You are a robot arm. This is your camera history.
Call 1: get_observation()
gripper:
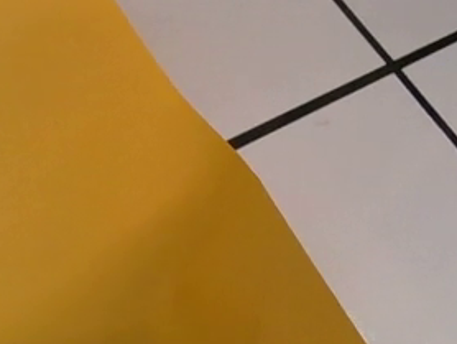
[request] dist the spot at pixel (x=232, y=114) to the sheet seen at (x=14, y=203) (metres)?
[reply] 0.068 m
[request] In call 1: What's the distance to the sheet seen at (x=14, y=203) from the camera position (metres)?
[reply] 0.164 m
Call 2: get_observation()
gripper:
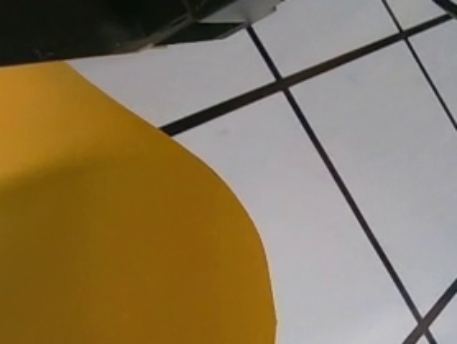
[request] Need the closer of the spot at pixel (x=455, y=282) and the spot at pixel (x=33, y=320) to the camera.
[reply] the spot at pixel (x=33, y=320)
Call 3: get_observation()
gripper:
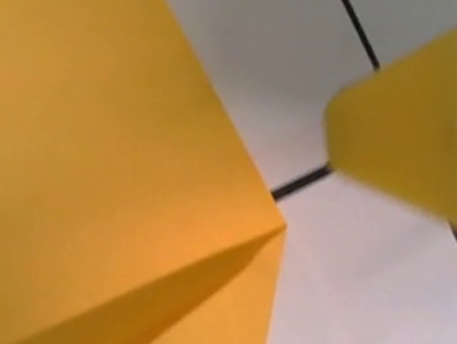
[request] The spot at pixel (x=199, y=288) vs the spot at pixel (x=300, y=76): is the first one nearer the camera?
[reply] yes
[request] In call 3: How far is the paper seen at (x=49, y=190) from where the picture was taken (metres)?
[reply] 0.171 m
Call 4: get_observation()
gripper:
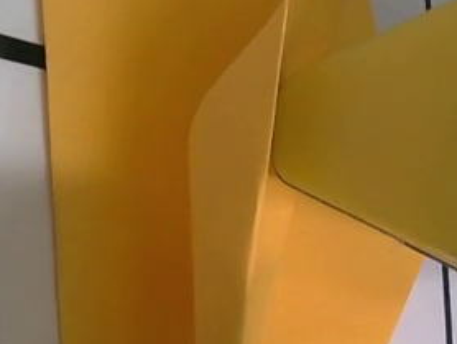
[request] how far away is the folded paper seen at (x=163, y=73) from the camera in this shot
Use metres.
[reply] 0.128 m
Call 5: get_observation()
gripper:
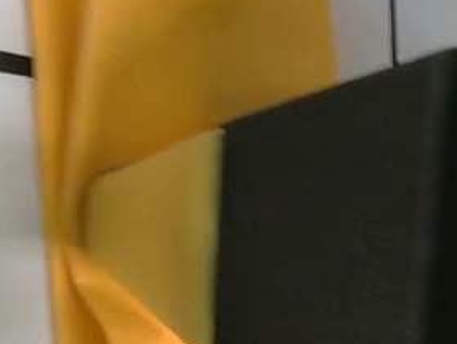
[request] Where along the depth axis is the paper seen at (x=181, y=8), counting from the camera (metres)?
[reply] 0.152 m
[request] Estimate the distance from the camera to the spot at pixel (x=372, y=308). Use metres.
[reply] 0.092 m
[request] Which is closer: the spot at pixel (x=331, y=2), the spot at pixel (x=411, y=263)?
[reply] the spot at pixel (x=411, y=263)
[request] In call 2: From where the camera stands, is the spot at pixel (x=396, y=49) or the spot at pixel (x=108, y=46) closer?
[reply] the spot at pixel (x=108, y=46)
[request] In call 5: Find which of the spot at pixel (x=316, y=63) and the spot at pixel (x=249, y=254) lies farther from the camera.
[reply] the spot at pixel (x=316, y=63)
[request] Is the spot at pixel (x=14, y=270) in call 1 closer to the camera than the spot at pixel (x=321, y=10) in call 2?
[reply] yes
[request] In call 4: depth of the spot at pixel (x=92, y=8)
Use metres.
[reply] 0.118 m
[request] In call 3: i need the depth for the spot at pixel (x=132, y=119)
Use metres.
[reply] 0.188 m
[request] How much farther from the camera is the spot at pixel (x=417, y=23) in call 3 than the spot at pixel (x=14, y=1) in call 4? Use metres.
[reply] 0.154 m
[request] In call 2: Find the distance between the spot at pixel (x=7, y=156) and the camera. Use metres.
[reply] 0.157 m
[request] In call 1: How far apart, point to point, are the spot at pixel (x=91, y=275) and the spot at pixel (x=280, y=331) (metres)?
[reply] 0.050 m
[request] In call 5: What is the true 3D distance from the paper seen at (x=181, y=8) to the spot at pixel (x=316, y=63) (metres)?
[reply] 0.051 m
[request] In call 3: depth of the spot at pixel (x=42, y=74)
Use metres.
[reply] 0.180 m
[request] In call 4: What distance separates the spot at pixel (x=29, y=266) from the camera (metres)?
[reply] 0.102 m
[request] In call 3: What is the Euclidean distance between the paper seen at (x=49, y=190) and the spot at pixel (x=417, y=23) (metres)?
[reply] 0.165 m
